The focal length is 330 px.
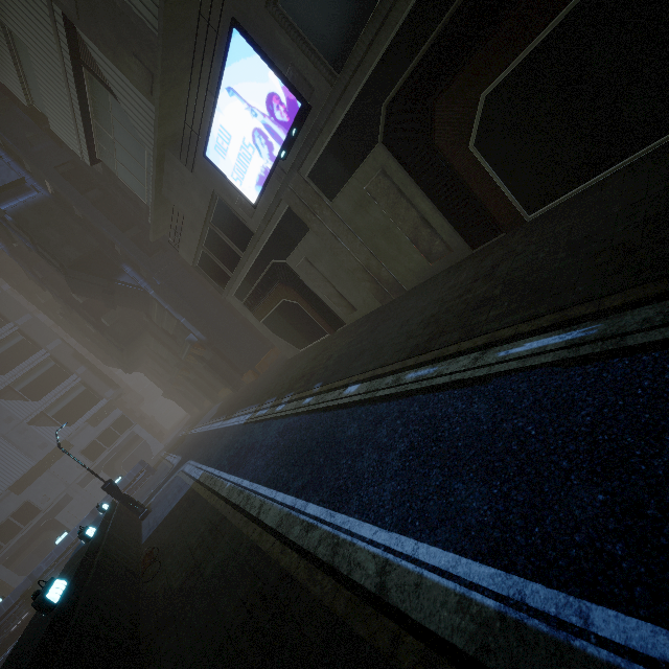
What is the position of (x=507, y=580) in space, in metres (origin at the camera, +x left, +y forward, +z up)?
(-1.55, 3.00, -2.21)

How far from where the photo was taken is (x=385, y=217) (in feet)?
37.7

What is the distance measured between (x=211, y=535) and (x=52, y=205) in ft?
103

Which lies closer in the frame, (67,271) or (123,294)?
(67,271)

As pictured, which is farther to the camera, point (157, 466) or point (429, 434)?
point (157, 466)

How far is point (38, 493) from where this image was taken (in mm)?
48938

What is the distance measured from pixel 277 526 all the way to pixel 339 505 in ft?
6.51

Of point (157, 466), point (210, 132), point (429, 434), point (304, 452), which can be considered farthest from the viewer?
point (157, 466)

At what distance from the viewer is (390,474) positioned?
541 cm

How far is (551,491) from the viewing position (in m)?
3.29

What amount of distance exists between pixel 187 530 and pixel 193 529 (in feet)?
2.13

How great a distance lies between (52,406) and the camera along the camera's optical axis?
52781 millimetres

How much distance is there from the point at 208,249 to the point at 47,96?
11.3 meters

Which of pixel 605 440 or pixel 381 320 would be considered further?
pixel 381 320

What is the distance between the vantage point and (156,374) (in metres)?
59.5

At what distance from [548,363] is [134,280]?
107 feet

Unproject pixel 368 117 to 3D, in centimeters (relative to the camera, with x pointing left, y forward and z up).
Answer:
(-98, 962, 624)

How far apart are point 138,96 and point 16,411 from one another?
189 ft

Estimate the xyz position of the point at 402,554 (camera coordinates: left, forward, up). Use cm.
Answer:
(-83, 405, -266)

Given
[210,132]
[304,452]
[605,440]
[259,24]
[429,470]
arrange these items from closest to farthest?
[605,440] → [429,470] → [304,452] → [259,24] → [210,132]

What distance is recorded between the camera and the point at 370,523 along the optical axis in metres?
4.89

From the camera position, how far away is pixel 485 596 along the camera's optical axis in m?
3.04

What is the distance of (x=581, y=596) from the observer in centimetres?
254
